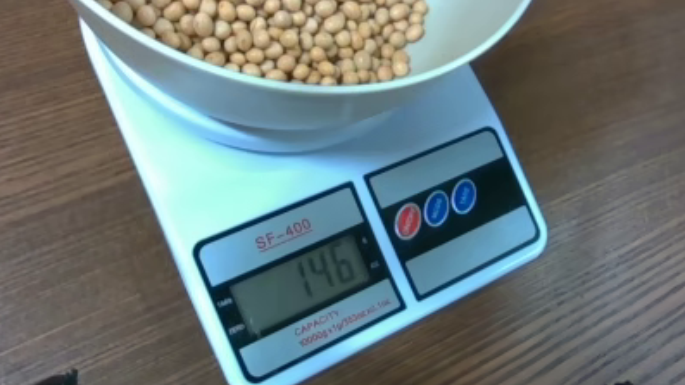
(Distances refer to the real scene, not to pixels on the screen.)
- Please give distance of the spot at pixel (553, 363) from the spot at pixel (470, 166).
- Close to 9.6cm.
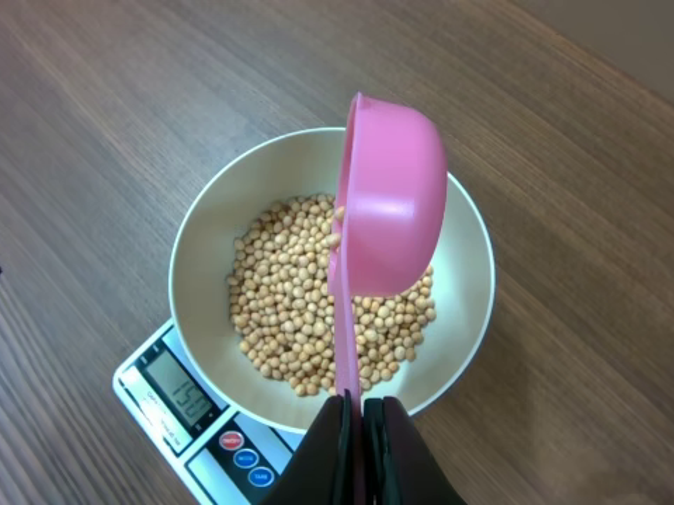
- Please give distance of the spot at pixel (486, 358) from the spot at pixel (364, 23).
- Close to 33.1cm.
